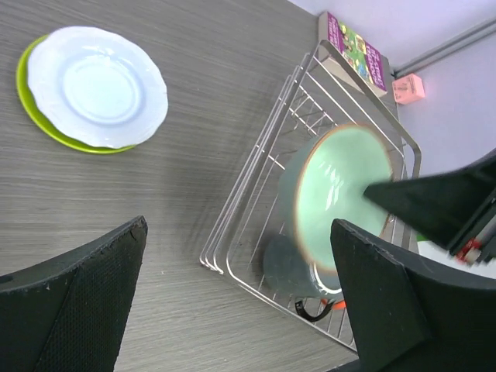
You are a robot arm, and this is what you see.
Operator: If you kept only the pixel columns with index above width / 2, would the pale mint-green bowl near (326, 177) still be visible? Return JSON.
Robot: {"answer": "yes"}
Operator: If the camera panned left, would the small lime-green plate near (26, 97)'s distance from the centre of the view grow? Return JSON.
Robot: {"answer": "no"}
